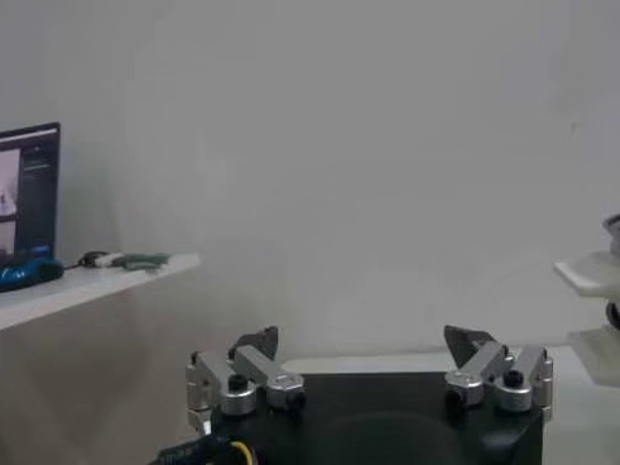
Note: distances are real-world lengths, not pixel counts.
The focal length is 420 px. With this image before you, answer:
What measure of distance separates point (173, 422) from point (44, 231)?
1.391ft

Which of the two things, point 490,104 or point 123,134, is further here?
point 123,134

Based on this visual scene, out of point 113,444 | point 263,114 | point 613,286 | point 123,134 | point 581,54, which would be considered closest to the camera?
point 613,286

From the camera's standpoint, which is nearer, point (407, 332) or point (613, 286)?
point (613, 286)

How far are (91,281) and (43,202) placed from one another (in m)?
0.31

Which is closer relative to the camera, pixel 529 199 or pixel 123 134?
pixel 529 199

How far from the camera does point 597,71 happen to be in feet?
1.79

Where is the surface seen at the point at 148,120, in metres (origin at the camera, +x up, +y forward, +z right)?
(0.197, 0.756, -0.284)

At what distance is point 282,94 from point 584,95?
0.45m

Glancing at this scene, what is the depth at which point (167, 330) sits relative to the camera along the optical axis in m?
0.80

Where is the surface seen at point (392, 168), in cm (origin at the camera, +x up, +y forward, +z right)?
(10.0, 64.4, 13.0)

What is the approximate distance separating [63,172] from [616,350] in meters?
0.90

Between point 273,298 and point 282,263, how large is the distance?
66 mm

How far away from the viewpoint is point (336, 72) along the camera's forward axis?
65.1cm

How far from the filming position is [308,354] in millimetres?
726

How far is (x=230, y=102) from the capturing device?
708 mm

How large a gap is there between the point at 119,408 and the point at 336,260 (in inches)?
21.67

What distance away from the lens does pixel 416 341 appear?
26.36 inches

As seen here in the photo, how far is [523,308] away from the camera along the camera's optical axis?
615mm

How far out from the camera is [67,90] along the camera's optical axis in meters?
0.80

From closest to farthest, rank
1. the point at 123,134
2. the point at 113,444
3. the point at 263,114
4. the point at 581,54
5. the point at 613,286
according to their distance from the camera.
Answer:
the point at 613,286
the point at 581,54
the point at 263,114
the point at 123,134
the point at 113,444

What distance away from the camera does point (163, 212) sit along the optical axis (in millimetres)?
770

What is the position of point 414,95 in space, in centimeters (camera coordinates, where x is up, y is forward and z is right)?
(20.8, 62.0, 16.0)
